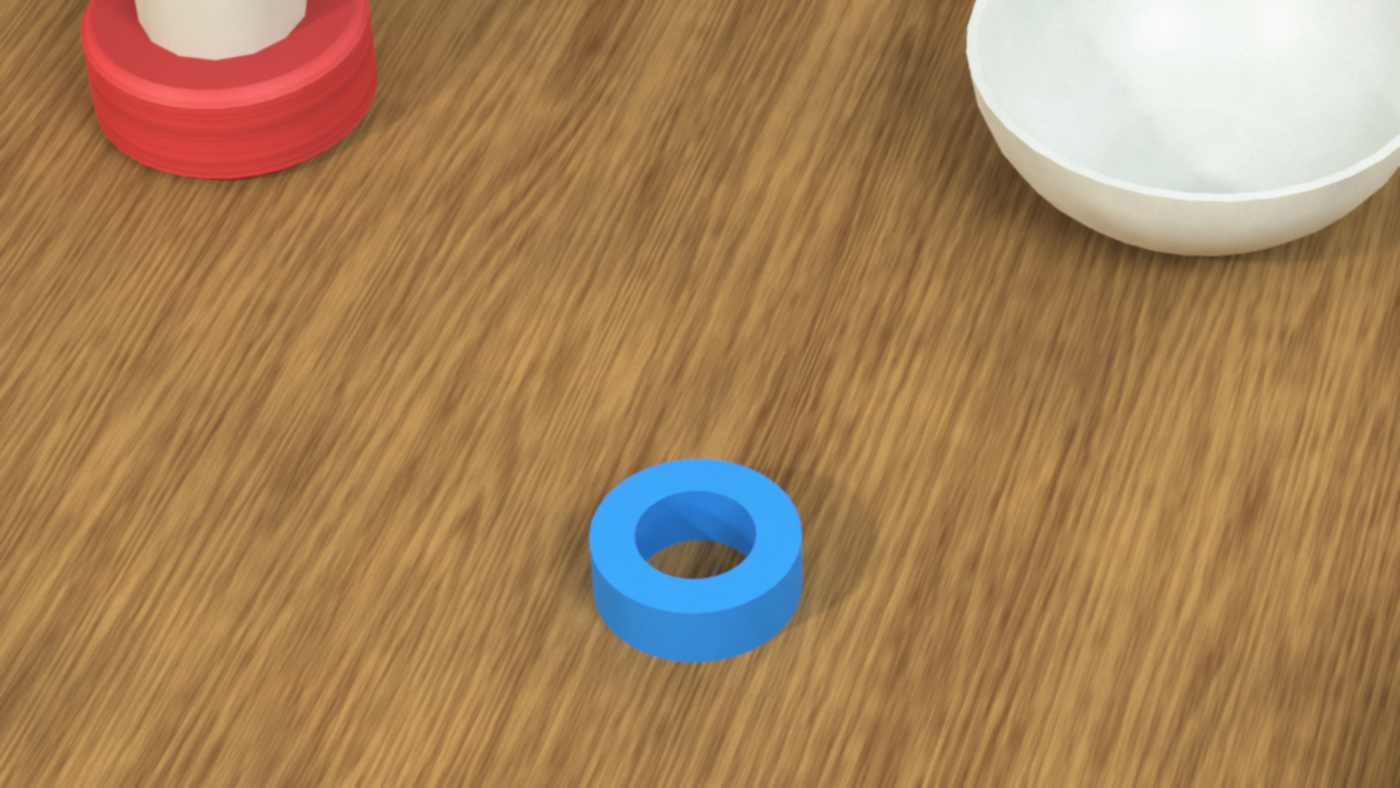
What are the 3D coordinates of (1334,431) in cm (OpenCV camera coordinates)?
(17.5, 1.0, 97.3)

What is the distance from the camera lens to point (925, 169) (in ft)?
3.47

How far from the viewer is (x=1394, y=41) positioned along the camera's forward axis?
3.409 ft

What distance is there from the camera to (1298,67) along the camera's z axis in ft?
3.49

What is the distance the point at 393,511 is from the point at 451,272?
97mm

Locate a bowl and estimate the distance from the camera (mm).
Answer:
(1193, 112), 1066 mm

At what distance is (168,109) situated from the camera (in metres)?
1.04

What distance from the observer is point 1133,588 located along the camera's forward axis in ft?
3.06

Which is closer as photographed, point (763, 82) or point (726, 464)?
point (726, 464)

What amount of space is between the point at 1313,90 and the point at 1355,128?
0.076 ft

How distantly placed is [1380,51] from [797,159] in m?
0.18

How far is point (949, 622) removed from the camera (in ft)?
3.04

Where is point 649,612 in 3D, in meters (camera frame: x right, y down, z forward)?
(-0.013, 0.056, 0.910)

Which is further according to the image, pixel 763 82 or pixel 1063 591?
pixel 763 82

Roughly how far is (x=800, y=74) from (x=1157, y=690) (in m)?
0.27

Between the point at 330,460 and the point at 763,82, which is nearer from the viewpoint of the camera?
the point at 330,460

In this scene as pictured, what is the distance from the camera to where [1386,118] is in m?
1.03

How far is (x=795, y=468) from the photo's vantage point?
96.9 centimetres
